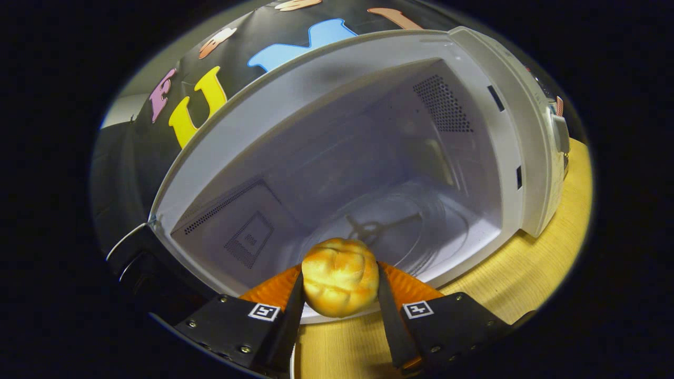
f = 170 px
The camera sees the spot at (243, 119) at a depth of 7.0 centimeters.
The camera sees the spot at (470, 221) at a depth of 14.5 centimeters.
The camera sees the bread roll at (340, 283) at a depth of 9.8 centimeters.
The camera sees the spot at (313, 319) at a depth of 13.9 centimeters.
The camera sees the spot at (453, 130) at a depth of 11.7 centimeters.
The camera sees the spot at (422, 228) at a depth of 18.5 centimeters.
